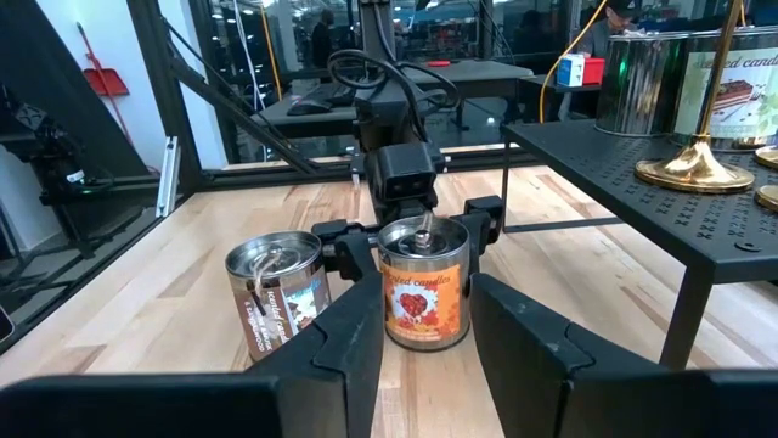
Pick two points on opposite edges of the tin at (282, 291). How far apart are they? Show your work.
Actual size ≈ 7.0 cm
Endpoints: (236, 304), (326, 280)
Size in the image = √((326 - 236)² + (304 - 280)²) = 93 px
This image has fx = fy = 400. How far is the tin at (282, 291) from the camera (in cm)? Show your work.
Depth = focal length · actual size / size in the image = 400 · 7.0 / 93 = 30.1 cm
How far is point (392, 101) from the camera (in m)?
0.375
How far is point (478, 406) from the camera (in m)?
0.279
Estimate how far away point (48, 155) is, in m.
0.799
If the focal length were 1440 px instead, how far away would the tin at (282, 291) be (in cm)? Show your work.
Depth = focal length · actual size / size in the image = 1440 · 7.0 / 93 = 108.4 cm
